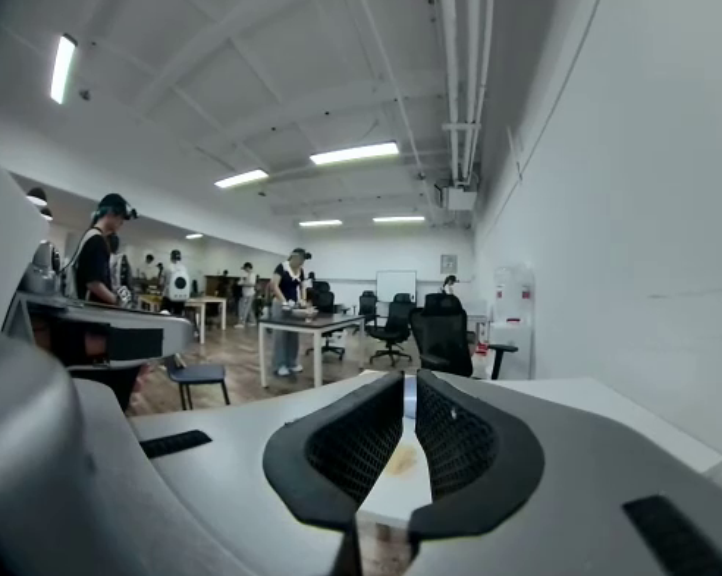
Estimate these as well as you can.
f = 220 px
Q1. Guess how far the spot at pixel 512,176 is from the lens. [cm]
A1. 163.5 centimetres or so.

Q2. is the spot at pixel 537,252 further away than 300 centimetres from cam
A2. No.

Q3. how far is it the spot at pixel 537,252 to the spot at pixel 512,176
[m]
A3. approx 0.946 metres

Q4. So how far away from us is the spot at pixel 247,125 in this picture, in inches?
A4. It's about 117.5 inches away.

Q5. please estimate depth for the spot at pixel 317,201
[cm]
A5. Roughly 540.4 centimetres from the viewpoint.

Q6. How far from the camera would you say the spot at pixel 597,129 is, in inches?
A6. Somewhere near 16.7 inches.

